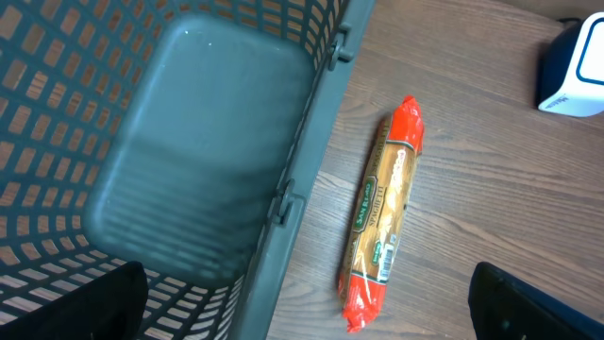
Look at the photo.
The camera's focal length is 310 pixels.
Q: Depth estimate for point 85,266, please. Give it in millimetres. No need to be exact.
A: 333
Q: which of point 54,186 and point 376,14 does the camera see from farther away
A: point 376,14
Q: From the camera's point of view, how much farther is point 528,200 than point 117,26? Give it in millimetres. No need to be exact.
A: 103
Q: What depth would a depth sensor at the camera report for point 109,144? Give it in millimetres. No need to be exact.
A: 407
